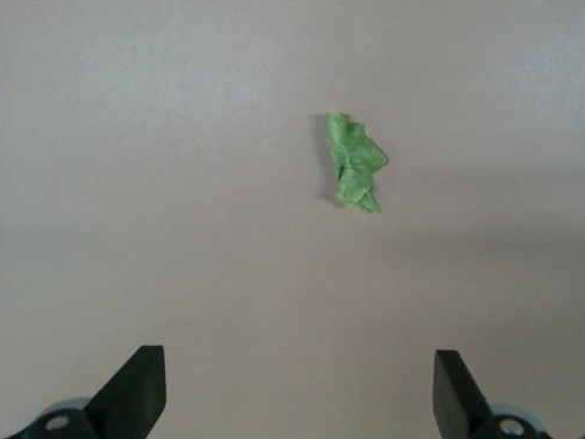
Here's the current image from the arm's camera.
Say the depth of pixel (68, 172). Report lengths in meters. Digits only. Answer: 0.659
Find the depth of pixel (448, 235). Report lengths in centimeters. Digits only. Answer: 62.3
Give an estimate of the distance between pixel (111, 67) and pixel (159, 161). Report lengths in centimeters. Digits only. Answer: 13.8
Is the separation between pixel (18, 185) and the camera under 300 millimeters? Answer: No.
